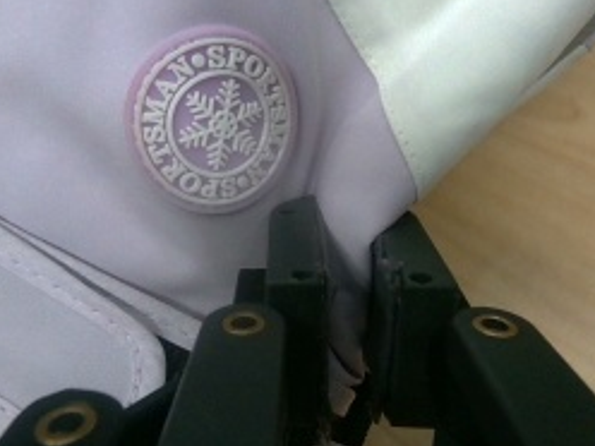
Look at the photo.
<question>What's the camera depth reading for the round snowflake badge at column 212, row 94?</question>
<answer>The round snowflake badge at column 212, row 94 appears at a camera distance of 3.5 in.</answer>
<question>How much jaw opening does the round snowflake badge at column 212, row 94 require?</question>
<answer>The physical width of the round snowflake badge at column 212, row 94 comes out to 1.1 in.</answer>
